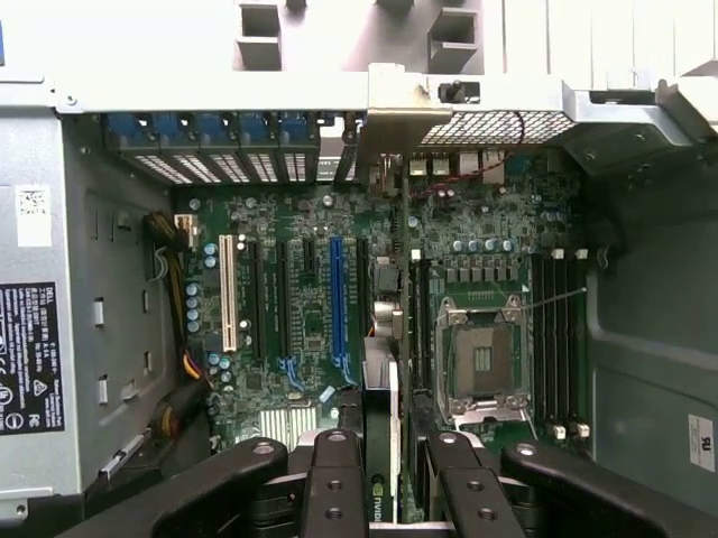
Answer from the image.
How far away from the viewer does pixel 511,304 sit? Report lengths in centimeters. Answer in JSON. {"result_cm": 36.1}
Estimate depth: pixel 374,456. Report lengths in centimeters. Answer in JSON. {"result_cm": 13.1}
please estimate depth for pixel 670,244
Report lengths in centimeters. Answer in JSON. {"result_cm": 28.2}
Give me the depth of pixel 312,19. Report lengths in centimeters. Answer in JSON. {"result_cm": 35.6}
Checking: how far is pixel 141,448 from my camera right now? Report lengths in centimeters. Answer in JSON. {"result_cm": 24.7}
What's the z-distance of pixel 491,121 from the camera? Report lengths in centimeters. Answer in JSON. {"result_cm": 27.0}
